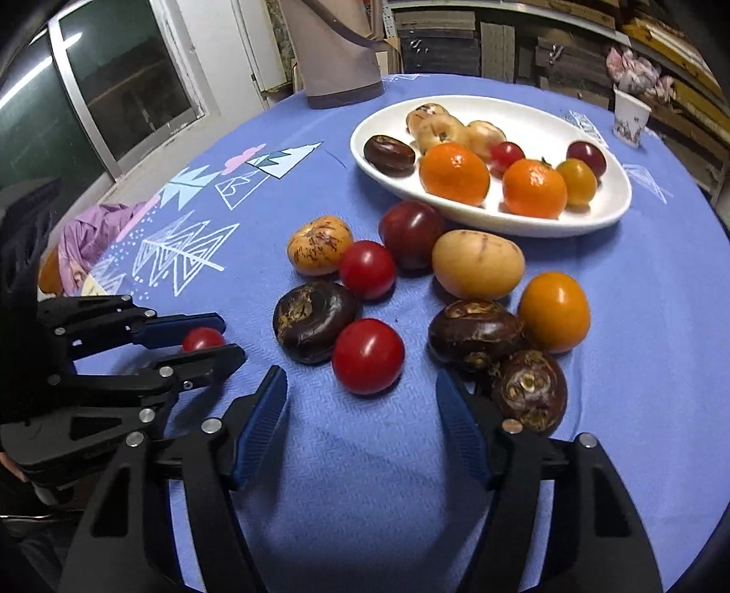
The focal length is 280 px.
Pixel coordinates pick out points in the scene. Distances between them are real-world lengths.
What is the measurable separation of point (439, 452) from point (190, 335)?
0.477ft

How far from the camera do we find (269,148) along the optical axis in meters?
0.347

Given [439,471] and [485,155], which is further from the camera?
[485,155]

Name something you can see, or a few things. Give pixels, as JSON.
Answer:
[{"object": "dark water chestnut", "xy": [314, 321]}, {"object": "white plate", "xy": [611, 214]}]

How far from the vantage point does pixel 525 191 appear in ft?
0.462

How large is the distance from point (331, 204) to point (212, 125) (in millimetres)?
1379

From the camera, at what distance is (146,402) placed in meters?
0.088

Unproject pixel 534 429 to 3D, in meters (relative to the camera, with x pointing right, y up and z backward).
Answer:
(0.066, -0.049, -0.084)

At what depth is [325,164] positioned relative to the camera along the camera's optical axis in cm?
27.4

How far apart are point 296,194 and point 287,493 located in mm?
239

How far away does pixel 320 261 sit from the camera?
0.156 metres

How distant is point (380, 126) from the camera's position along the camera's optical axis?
25.0cm

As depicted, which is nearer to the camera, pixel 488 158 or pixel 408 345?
pixel 408 345

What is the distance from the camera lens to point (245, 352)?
0.504ft

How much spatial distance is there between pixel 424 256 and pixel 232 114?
5.051 ft

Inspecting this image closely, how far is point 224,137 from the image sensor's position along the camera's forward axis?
0.447m

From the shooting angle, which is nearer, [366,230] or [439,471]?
[439,471]

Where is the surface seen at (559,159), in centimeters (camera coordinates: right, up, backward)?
(20.2, 14.3, -20.4)
